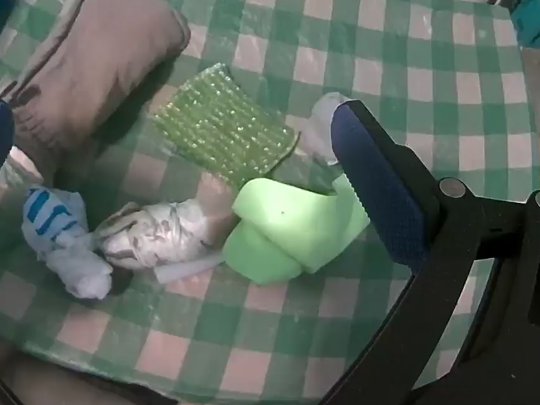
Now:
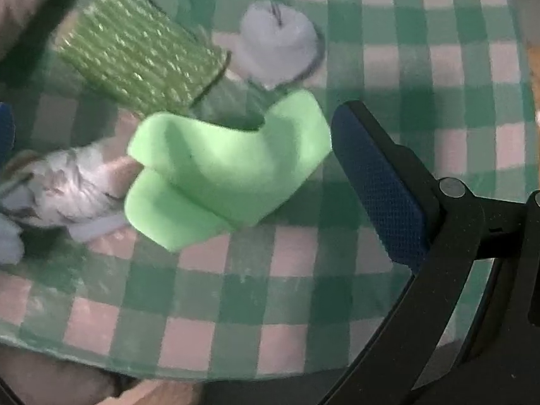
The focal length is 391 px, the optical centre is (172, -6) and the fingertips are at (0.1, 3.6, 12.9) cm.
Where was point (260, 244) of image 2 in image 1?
[312, 291]
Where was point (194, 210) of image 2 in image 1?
[278, 257]
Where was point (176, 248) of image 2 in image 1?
[246, 290]
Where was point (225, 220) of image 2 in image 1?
[300, 265]
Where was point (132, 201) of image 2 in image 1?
[229, 248]
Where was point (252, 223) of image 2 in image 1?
[314, 270]
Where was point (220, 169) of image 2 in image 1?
[303, 224]
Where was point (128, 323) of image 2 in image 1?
[196, 353]
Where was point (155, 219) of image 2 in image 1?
[248, 263]
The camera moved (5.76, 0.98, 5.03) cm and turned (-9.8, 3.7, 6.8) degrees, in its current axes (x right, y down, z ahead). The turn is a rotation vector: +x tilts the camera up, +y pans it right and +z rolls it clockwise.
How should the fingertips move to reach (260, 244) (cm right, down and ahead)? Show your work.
Match in image 1: (312, 291)
Lens distortion: too large to triangulate
Depth by eye ≈ 20.8 cm
Right of the camera ≈ 5.7 cm
Down from the camera ≈ 16.0 cm
Offset = (right, down, depth) − fingertips = (5.7, 16.0, 20.8) − (0.1, 3.6, 12.9) = (5.6, 12.4, 7.9) cm
Between the fingers? no
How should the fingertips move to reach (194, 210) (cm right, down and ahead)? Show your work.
Match in image 1: (278, 257)
Lens distortion: too large to triangulate
Depth by eye ≈ 17.1 cm
Right of the camera ≈ 1.1 cm
Down from the camera ≈ 10.6 cm
Offset = (right, down, depth) − fingertips = (1.1, 10.6, 17.1) − (0.1, 3.6, 12.9) = (1.0, 7.0, 4.2) cm
Between the fingers? no
